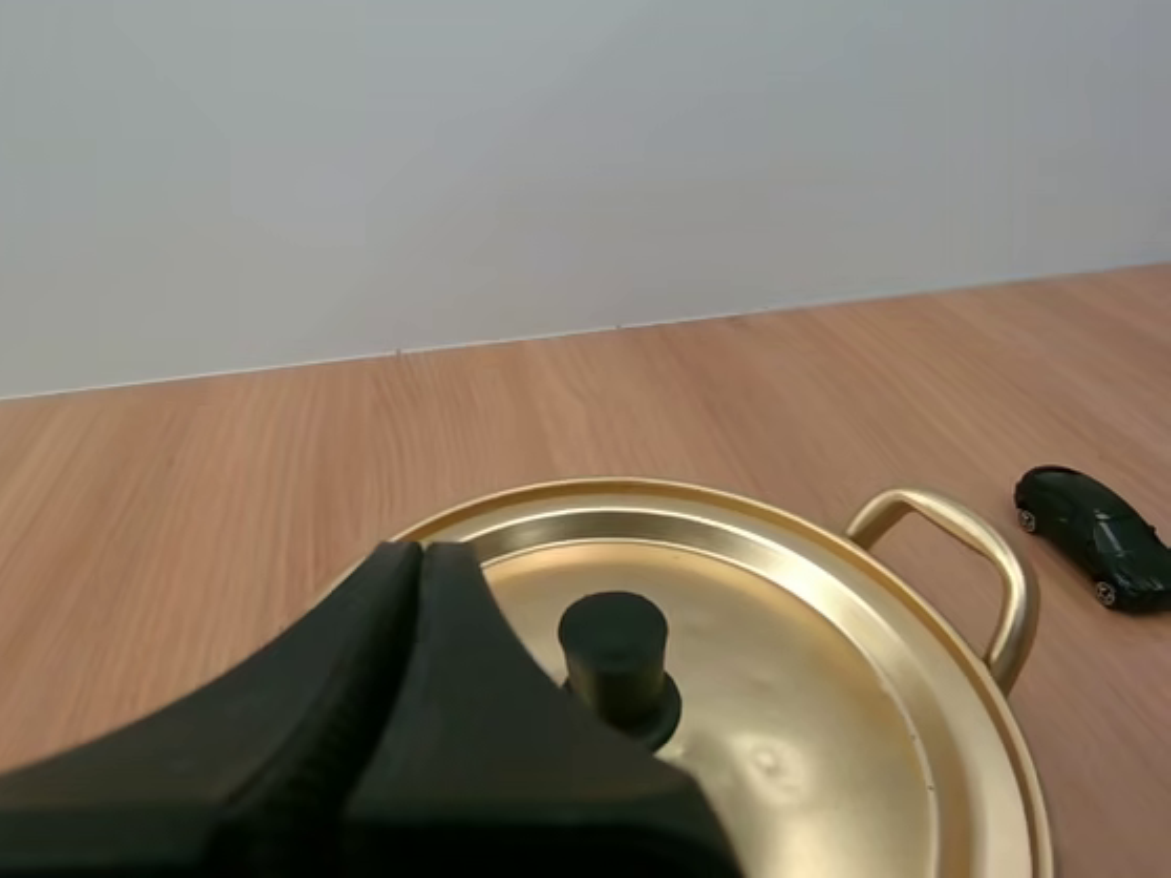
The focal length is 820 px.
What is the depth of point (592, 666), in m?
0.17
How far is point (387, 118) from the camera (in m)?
0.43
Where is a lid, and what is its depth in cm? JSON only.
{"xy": [794, 708], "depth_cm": 19.5}
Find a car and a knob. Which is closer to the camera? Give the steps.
Car: at (1096, 534), depth ≈ 29.5 cm
Knob: at (615, 652), depth ≈ 17.1 cm
Depths: 17.1 < 29.5
Closer: knob
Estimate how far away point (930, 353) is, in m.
0.46
